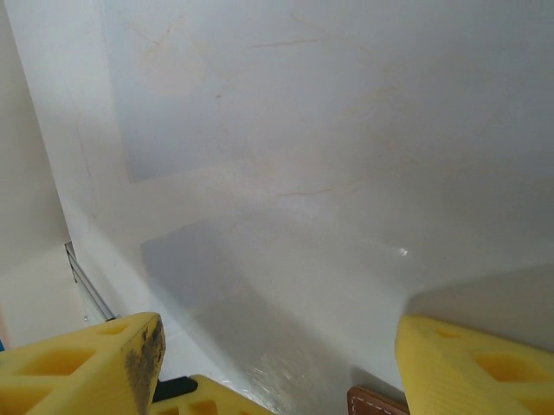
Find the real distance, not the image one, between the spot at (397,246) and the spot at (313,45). Approximately 5.8cm.
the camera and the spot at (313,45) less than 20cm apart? Yes.
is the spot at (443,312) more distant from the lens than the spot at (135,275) No.
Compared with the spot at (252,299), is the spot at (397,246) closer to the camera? Yes.
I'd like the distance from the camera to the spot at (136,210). Approximately 24.2cm.
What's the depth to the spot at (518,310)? Approximately 7.1cm.
